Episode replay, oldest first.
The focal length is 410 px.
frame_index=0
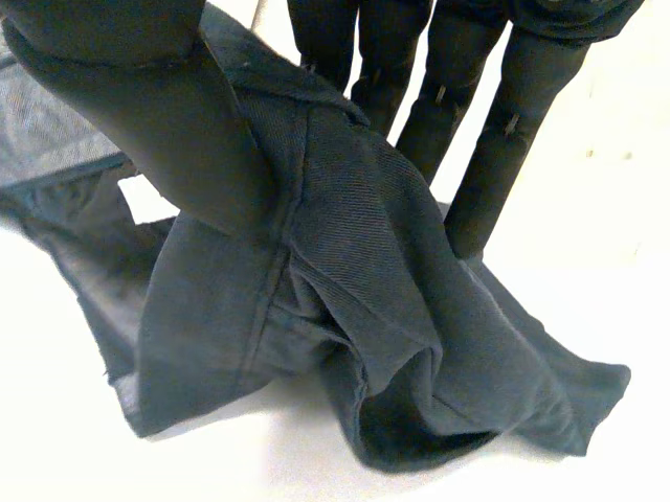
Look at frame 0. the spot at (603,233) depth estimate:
0.520 m.
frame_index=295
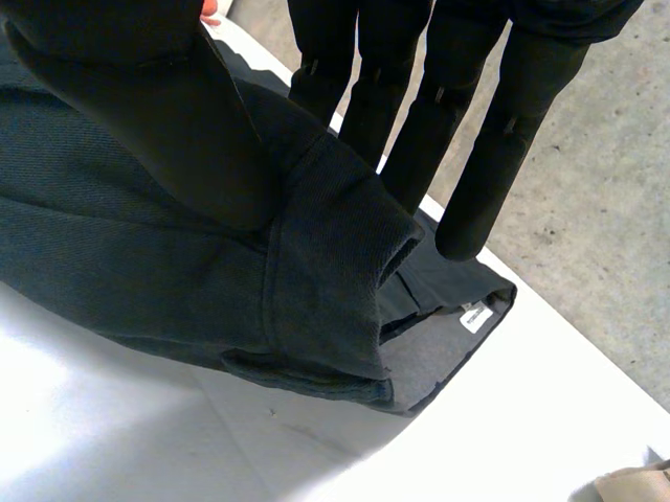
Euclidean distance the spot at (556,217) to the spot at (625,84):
0.181 m.
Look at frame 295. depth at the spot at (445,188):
0.654 m.
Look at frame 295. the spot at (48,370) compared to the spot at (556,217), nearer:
The spot at (48,370).
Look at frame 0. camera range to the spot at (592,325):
0.516 m.
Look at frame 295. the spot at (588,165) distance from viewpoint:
0.542 m.
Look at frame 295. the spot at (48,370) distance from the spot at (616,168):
0.619 m.
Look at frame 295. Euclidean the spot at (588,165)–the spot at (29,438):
0.624 m.
